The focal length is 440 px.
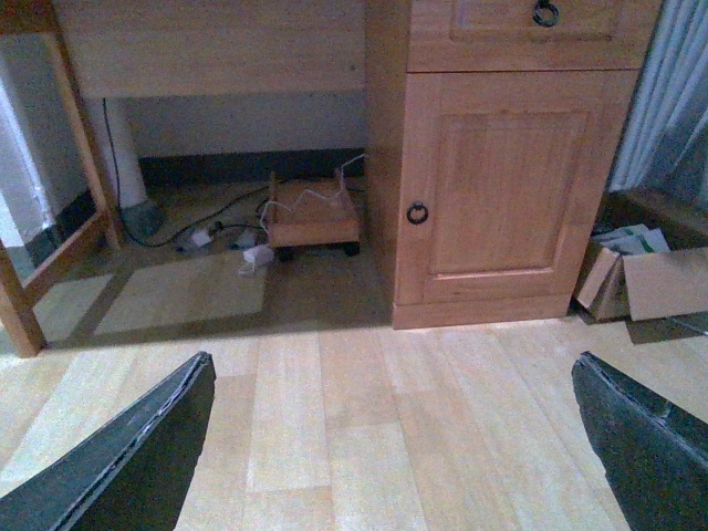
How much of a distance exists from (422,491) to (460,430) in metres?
0.14

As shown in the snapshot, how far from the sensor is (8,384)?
843 mm

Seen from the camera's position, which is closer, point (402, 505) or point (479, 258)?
point (402, 505)

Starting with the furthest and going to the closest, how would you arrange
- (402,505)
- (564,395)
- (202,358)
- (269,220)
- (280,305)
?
(269,220) > (280,305) > (564,395) > (402,505) > (202,358)

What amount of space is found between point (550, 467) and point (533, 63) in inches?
25.79

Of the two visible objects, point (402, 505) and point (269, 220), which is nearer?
point (402, 505)

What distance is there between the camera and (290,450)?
0.72m

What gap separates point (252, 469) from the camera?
0.69 m

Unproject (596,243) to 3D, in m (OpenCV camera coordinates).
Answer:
(0.504, -0.056, 0.910)

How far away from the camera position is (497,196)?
0.84m

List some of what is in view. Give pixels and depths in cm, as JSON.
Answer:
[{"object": "cupboard door", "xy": [509, 188], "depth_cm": 83.9}]

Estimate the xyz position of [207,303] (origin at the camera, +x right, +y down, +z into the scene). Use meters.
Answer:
(-0.358, 0.080, 1.070)

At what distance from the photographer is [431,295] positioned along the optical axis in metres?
0.93

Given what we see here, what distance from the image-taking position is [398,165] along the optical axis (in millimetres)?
821

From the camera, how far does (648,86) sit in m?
1.09

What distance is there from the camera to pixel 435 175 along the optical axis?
81.1 centimetres

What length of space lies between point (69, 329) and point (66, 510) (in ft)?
3.68

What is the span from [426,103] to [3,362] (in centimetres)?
98.2
